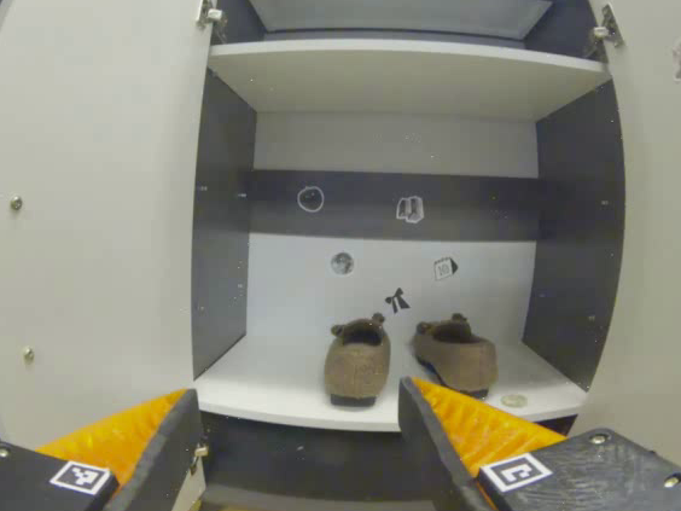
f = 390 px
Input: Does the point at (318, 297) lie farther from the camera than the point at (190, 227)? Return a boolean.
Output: True
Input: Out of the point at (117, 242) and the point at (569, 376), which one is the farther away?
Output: point at (569, 376)
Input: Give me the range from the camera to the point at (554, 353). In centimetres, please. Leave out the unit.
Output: 53.3
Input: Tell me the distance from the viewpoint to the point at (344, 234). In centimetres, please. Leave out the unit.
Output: 65.1
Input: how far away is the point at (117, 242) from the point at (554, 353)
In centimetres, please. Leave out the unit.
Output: 61.2
